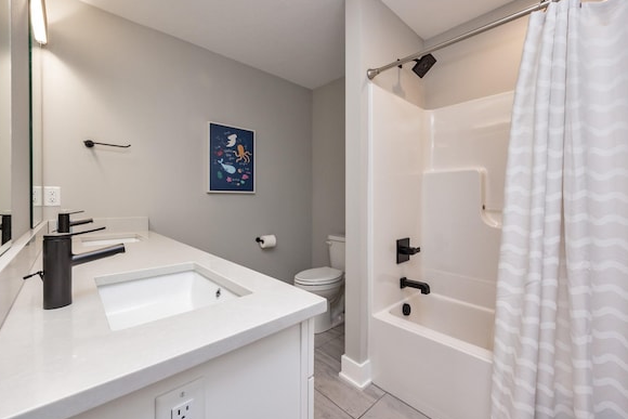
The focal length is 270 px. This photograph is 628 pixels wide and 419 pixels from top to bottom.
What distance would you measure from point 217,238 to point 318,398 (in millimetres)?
1362

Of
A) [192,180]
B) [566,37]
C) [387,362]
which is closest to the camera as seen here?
[566,37]

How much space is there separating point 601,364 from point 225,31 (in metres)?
2.61

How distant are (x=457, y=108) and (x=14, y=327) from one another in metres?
2.22

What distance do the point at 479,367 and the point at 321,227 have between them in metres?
1.82

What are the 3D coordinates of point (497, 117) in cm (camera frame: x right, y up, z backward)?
(114, 57, -164)

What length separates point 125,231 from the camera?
5.67ft

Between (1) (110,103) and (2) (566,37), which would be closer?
(2) (566,37)

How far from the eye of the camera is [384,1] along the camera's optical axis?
1.60 metres

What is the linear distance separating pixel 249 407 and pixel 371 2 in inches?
77.0

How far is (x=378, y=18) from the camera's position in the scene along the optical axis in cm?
158

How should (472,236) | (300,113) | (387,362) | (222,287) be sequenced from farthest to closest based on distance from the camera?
(300,113) → (472,236) → (387,362) → (222,287)

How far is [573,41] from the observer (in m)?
0.99

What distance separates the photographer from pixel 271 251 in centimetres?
254

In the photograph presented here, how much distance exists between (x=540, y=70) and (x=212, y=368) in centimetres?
146

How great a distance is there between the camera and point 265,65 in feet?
7.72

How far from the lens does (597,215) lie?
911 mm

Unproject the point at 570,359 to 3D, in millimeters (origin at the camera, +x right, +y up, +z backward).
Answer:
(910, -534, -958)

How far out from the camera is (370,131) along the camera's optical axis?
148 centimetres

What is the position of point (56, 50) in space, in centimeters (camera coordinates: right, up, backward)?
(-150, 93, -152)

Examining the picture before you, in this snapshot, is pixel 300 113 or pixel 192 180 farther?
pixel 300 113

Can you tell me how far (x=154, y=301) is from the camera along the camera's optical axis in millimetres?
890

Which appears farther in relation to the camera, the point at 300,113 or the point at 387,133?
the point at 300,113
